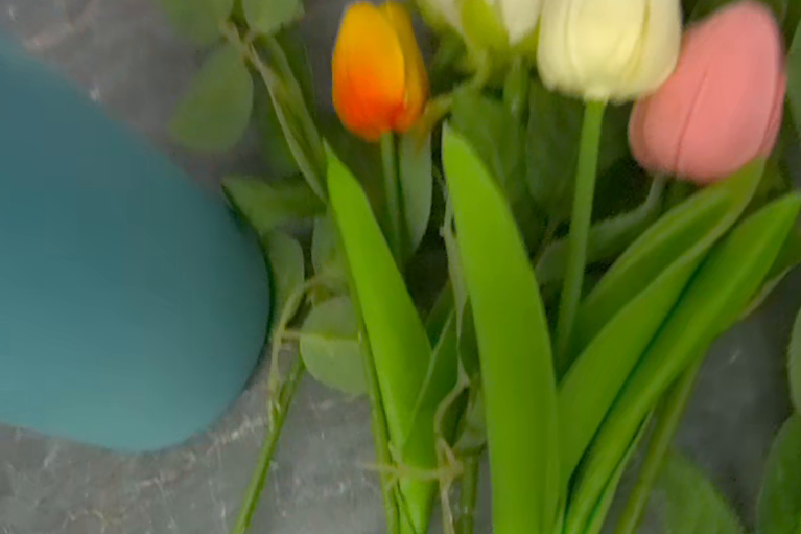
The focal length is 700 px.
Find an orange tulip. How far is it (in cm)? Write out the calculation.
Location: (376, 60)
Edge pixels: (333, 72), (425, 69)
Apparent size = √((425 − 333)² + (72 − 69)²) = 92 px
Real size ≈ 3.1 cm
Distance from the camera = focal length × real size ÷ apparent size = 700 × 3.1 ÷ 92 = 23.6 cm
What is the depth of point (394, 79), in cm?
23.5
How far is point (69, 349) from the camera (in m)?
0.183
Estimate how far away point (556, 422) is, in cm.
18.2
